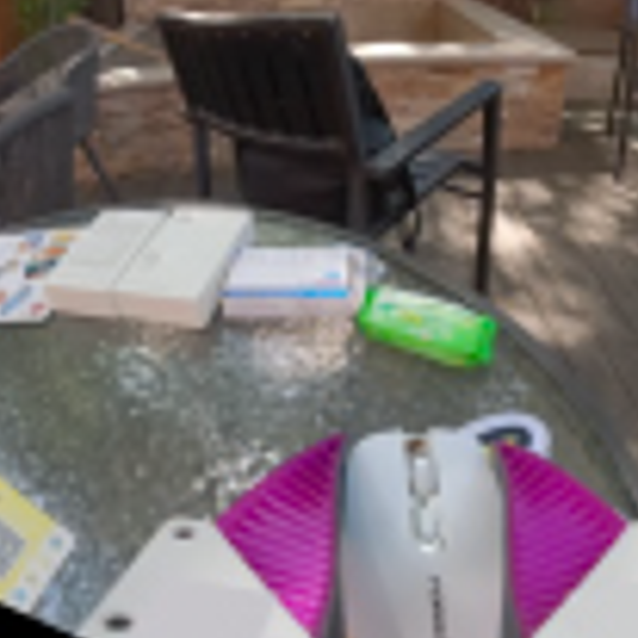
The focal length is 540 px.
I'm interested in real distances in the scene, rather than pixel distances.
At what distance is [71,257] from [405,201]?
77.6 centimetres

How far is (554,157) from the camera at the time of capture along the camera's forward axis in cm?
216.0

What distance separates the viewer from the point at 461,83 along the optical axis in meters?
2.07

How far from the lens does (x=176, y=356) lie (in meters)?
0.38

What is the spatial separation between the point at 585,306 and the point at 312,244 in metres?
1.23

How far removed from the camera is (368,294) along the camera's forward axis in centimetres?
38.4

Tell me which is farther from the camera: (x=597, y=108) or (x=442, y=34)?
(x=442, y=34)

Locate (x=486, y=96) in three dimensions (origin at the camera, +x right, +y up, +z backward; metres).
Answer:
(0.338, 0.459, -1.013)

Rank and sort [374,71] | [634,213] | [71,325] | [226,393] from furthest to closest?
[374,71] → [634,213] → [71,325] → [226,393]

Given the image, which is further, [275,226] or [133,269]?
[275,226]

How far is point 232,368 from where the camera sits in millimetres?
365

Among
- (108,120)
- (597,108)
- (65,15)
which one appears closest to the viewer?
(108,120)

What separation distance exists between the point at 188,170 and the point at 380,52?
0.99m

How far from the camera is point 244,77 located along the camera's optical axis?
861mm

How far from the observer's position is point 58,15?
2.90 metres

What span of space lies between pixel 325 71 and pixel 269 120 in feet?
0.63

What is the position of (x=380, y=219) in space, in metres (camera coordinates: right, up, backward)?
(0.118, 0.190, -1.028)

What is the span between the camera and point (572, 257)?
160.9 cm

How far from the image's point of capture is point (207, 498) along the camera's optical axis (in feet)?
0.95

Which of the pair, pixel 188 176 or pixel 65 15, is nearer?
pixel 188 176

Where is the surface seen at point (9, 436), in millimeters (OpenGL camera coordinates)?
(-220, -89, -326)

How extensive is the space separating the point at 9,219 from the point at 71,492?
66.3 centimetres

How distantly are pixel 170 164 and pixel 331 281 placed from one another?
2153mm
